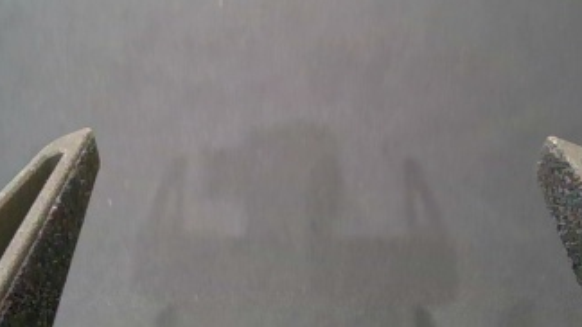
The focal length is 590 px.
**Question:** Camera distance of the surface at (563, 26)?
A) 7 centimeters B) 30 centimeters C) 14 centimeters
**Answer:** B)

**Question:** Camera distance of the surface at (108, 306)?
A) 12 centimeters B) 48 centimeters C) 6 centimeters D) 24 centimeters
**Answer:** D)

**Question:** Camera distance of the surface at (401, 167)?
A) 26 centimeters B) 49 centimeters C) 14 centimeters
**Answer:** A)

